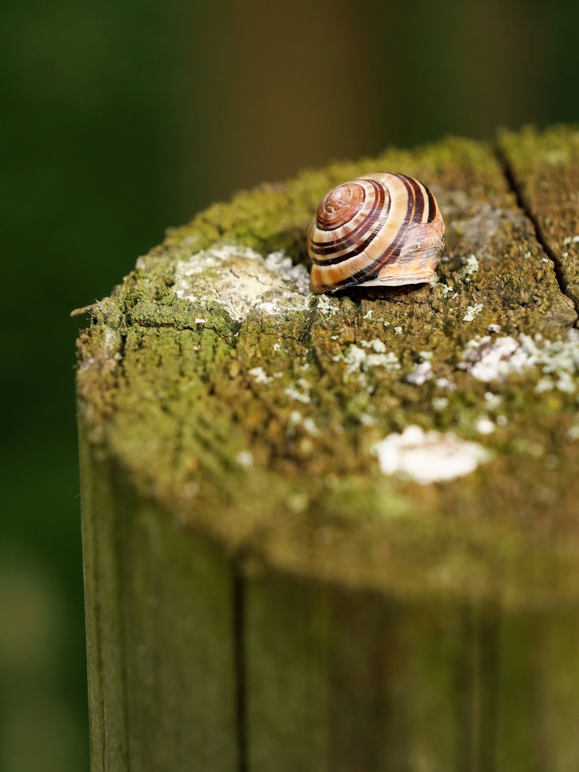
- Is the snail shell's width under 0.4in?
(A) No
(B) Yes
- A
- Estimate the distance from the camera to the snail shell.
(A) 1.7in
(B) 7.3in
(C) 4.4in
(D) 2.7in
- B
